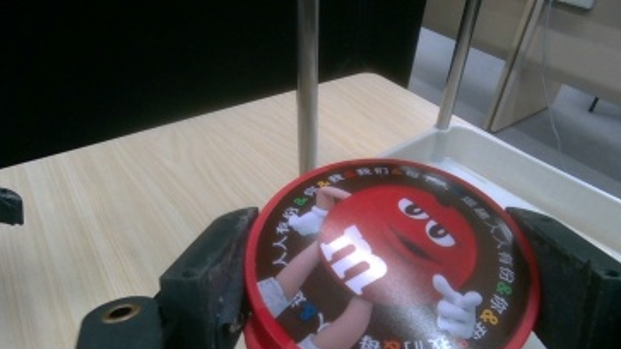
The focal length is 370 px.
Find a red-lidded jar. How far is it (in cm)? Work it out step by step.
Pixel: (394, 276)
Opposite edges: (247, 282), (538, 286)
Span in the image = √((538 − 247)² + (286 − 282)²) = 291 px
Real span ≈ 6.3 cm
Distance from the camera = focal length × real span ÷ span in the image = 370 × 6.3 ÷ 291 = 8.0 cm
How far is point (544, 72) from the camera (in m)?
1.637
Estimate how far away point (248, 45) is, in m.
0.758
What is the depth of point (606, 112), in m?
2.144
